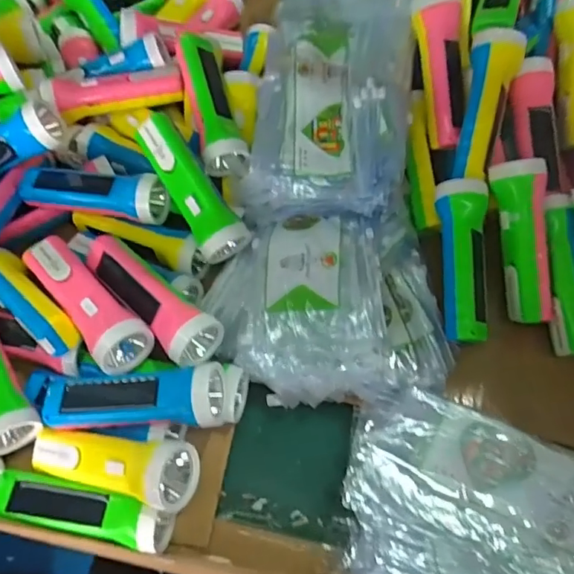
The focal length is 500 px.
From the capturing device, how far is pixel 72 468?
0.446m

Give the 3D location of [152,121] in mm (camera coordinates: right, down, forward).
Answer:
(-138, -170, 518)

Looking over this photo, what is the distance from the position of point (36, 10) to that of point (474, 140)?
2.125 ft

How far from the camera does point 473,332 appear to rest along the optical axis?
48.8 cm

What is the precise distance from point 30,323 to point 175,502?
0.708 ft

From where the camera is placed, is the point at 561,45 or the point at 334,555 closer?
the point at 334,555

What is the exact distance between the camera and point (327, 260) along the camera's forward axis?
1.610 ft

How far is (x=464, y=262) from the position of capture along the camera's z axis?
497 millimetres

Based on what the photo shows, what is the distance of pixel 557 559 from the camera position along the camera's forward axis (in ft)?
1.325

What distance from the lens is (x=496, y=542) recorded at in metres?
0.410

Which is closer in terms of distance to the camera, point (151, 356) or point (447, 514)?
point (447, 514)

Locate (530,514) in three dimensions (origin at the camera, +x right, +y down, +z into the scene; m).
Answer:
(0.205, 0.191, 0.424)

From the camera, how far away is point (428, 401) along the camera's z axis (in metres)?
0.448

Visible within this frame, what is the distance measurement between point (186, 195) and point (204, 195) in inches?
0.83

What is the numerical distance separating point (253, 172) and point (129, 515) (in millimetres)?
349

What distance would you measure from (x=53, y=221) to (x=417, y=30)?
0.456 m

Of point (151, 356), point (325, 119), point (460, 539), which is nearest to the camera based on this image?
point (460, 539)

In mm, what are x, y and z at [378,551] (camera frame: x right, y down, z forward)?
(77, 223, 424)

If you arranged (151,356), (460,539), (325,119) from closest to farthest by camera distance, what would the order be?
(460,539) < (151,356) < (325,119)

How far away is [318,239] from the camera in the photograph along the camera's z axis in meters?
0.502

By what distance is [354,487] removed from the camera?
446 mm

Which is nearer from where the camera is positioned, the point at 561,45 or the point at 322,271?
the point at 322,271

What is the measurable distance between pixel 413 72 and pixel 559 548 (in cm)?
47.6
